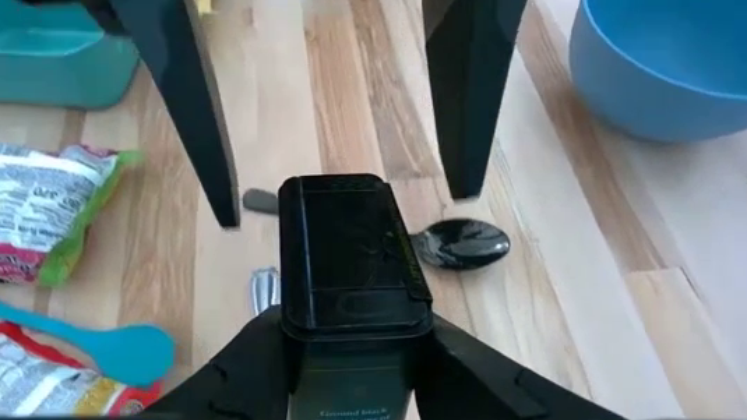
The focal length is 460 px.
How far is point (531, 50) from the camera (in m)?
0.376
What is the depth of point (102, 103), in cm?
35.3
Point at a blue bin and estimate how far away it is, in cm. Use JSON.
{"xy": [20, 53], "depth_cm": 30.4}
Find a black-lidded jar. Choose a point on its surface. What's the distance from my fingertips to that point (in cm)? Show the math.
Where the fingertips would meet: pixel (354, 328), depth ≈ 10.9 cm
Black-lidded jar: pixel (355, 289), depth ≈ 9.4 cm
Ahead = object depth − fingertip depth = 9.4 − 10.9 = -1.5 cm
Right of the fingertips ≈ -0.1 cm
Down from the fingertips ≈ -1.1 cm
Total distance = √(ahead² + right² + down²) = √((-1.5)² + (-0.1)² + (-1.1)²) = 1.9 cm
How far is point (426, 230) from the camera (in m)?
0.289
